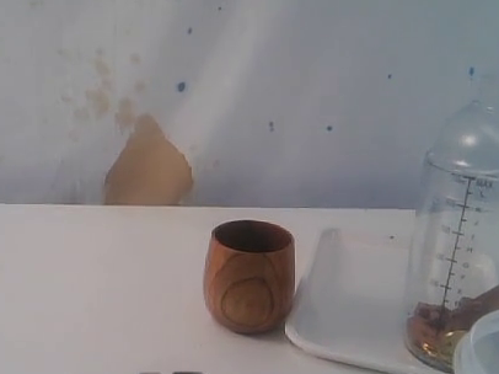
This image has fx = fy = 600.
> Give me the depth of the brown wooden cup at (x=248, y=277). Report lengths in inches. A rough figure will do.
~16 in
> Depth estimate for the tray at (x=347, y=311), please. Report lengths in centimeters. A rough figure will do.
~45 cm
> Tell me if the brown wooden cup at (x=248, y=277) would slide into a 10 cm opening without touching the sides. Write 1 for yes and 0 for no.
1
